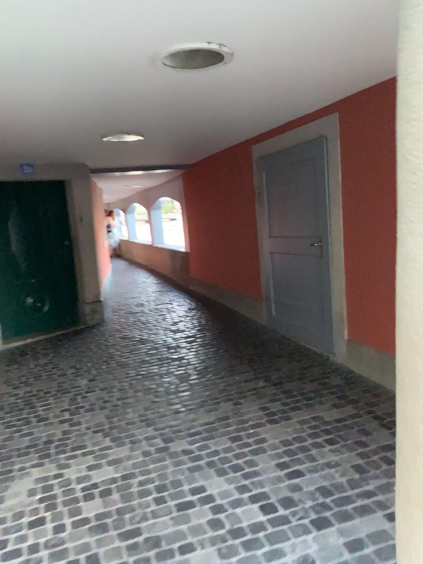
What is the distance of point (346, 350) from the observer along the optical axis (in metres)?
3.99

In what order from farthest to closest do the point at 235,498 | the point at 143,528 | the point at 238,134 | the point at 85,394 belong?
1. the point at 238,134
2. the point at 85,394
3. the point at 235,498
4. the point at 143,528

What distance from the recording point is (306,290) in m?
4.45

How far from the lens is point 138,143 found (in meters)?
4.64

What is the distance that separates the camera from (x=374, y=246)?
3410 millimetres

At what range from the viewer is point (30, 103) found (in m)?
2.84

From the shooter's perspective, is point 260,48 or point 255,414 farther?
point 255,414

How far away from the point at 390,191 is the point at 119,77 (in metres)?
1.89

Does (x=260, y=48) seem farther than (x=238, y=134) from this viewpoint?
No

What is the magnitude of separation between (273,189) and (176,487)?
10.6ft

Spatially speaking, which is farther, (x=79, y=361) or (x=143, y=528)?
(x=79, y=361)

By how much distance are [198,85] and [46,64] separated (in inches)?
37.1

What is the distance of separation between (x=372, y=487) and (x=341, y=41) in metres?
2.19

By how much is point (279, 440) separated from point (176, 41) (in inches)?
87.7

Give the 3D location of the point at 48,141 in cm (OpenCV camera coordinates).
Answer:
(-139, -116, 402)

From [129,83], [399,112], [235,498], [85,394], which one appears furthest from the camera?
[85,394]

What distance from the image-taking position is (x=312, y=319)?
4398mm

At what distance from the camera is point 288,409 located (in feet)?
10.5

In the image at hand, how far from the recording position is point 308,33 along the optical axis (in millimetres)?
2146

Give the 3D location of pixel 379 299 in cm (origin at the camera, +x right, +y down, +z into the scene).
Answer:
(123, 17, 341)

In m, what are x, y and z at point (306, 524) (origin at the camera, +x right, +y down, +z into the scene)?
(0.43, 1.10, 2.08)

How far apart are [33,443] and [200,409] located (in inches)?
44.1

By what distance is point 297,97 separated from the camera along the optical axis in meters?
3.34
